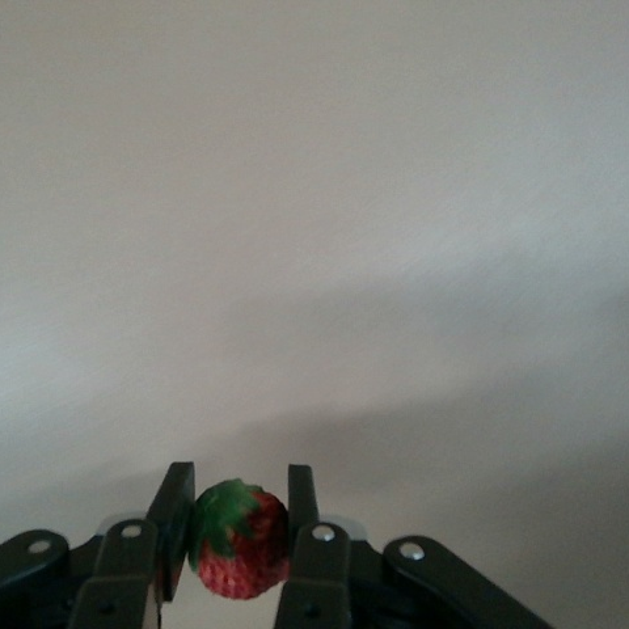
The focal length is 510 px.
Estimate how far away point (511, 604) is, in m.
0.093
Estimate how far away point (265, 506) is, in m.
0.137
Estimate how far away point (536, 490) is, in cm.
24.0
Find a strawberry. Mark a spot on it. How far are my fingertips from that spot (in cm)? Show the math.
Where the fingertips would meet: pixel (239, 512), depth: about 16.4 cm
Strawberry: pixel (239, 540), depth: about 12.9 cm
Ahead = object depth - fingertip depth = 12.9 - 16.4 = -3.5 cm
Right of the fingertips: about 0.2 cm
Down from the fingertips: about -0.6 cm
Straight-line distance = sqrt(ahead^2 + right^2 + down^2) = sqrt((-3.5)^2 + 0.2^2 + (-0.6)^2) = 3.6 cm
